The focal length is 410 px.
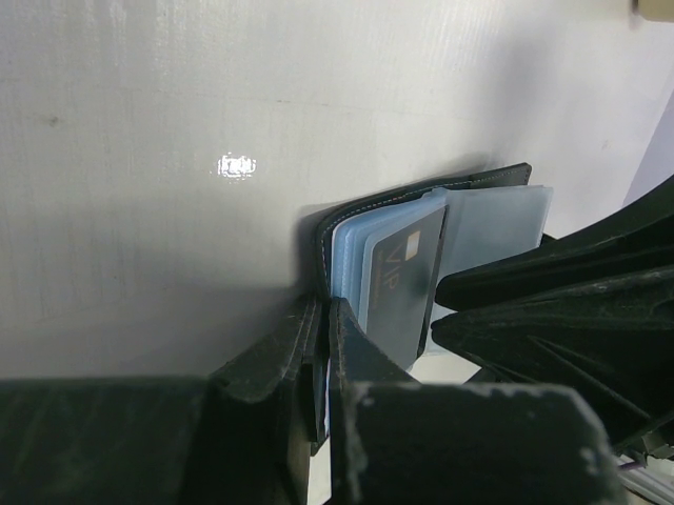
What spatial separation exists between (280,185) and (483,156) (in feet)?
0.427

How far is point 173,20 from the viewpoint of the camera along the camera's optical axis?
0.269 feet

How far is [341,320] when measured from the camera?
0.112 m

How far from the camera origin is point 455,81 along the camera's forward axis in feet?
0.538

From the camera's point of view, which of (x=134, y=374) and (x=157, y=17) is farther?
(x=134, y=374)

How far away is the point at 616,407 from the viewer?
0.510 ft

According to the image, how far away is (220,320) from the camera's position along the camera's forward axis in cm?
12.2

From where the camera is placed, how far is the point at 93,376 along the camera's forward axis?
9.9 cm

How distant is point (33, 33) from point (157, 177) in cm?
3.2

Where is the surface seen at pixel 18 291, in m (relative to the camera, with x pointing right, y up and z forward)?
(-0.064, -0.007, 0.080)

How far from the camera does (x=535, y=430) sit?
3.1 centimetres

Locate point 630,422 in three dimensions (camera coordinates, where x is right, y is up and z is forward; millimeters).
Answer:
(108, -62, 152)

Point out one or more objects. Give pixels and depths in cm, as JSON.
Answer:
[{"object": "black cover", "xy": [317, 235], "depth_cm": 13.3}]

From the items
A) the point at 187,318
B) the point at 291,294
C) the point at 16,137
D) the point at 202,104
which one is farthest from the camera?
the point at 291,294

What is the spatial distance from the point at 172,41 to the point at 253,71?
2.1 cm

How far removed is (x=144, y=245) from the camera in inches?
3.78

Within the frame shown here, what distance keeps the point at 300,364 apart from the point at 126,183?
53 millimetres

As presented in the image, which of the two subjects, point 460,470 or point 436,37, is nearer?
point 460,470
